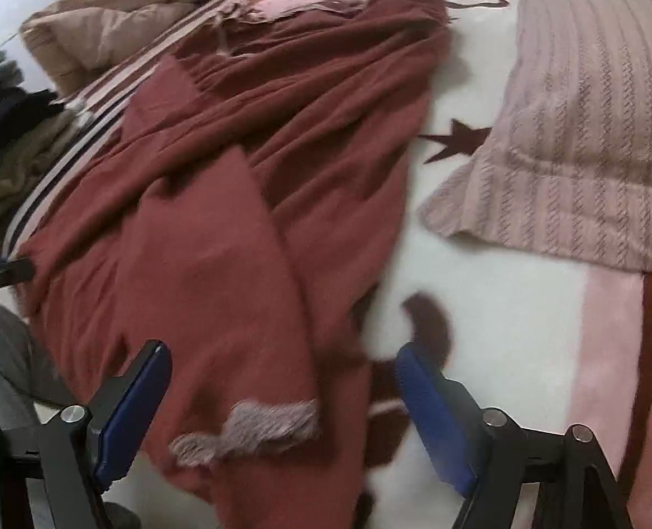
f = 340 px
- How much more remote from the camera is the spot at pixel x=146, y=336 than the spot at pixel x=540, y=400 in centimeters?
- 5.0 cm
- Give me the depth of the spot at pixel x=222, y=494. (in centimeters)
- 9.8 cm
- Tell me how far it is between the spot at pixel x=480, y=370 and the spot at pixel x=222, y=494. (in centimeters)
- 10.0 cm
- What depth would a depth sensor at the camera report for the spot at pixel x=243, y=268 in centimeters?
- 14.7 cm
- What depth would a depth sensor at the camera report for the spot at pixel x=480, y=370 in centimeters?
- 10.8 cm
- Does the spot at pixel x=248, y=428 appear deeper in the image than the spot at pixel x=239, y=139? True or false?
- false
